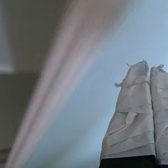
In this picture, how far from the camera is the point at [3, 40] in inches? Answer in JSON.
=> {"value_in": 17.0}
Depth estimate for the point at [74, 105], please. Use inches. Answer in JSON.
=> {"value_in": 13.4}
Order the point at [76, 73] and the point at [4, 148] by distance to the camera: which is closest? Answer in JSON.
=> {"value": "point at [76, 73]"}
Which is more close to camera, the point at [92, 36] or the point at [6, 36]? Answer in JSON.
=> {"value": "point at [92, 36]"}
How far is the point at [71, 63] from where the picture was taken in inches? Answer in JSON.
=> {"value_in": 9.8}
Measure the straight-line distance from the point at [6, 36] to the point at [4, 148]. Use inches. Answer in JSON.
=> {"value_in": 16.4}
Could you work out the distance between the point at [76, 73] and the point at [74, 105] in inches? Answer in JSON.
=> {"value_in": 3.4}
